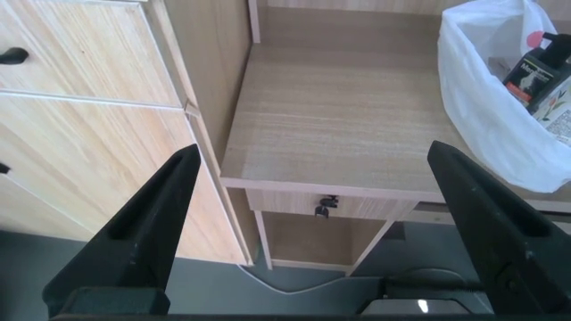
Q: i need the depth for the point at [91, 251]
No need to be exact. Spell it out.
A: seventy-seven millimetres
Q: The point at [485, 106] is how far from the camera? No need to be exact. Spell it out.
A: three hundred ninety-two millimetres
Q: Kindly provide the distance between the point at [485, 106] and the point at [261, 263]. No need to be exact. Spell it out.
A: eight hundred forty-one millimetres
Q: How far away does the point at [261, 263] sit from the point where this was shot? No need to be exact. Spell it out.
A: one thousand thirty millimetres
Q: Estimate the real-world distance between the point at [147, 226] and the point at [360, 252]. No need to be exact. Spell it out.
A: seven hundred seventy-five millimetres
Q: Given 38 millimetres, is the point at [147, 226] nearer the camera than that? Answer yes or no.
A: no
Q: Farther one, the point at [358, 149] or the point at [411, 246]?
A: the point at [411, 246]
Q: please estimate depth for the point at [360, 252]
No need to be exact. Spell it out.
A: seven hundred ninety-one millimetres
